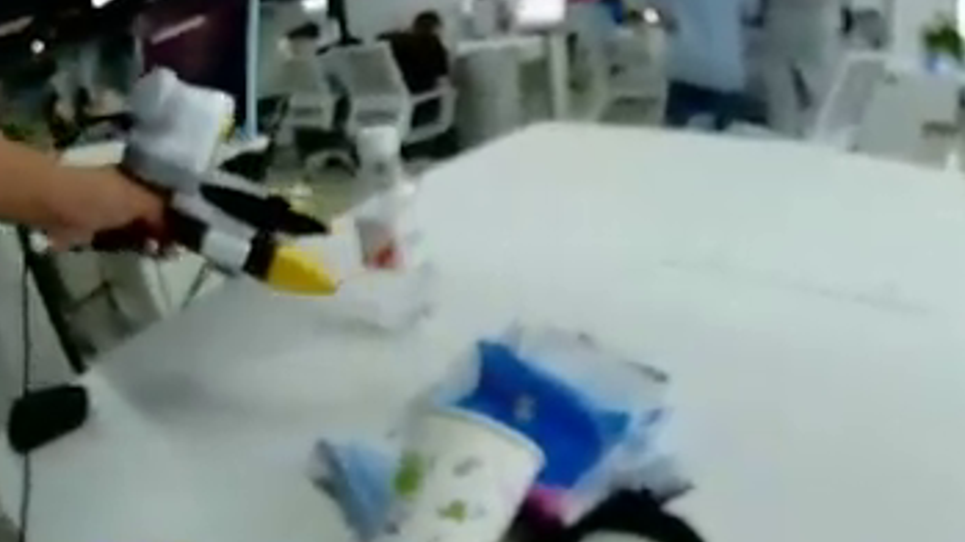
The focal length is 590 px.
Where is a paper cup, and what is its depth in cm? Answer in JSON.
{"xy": [463, 482], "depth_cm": 26.0}
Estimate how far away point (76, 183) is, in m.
0.303
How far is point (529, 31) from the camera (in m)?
3.637
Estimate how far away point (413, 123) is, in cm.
312.3
